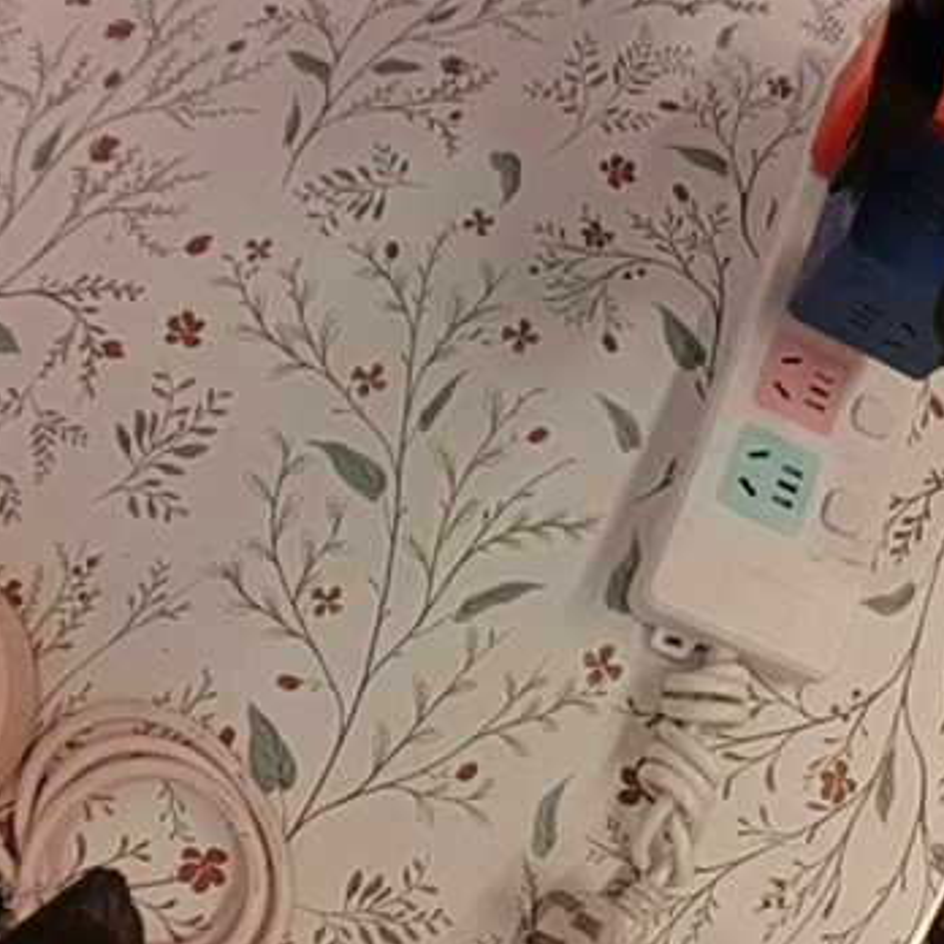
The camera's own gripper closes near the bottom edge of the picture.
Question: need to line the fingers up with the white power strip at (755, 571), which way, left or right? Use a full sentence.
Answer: Horizontally, the white power strip at (755, 571) is offset from the gripper to the right.

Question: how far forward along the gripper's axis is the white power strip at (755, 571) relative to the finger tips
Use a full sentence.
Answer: The approach depth from the fingertips to the white power strip at (755, 571) is about 21.1 cm.

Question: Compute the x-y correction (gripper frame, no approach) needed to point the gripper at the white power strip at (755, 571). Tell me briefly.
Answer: Go 7.7 cm right and 8.2 cm down.

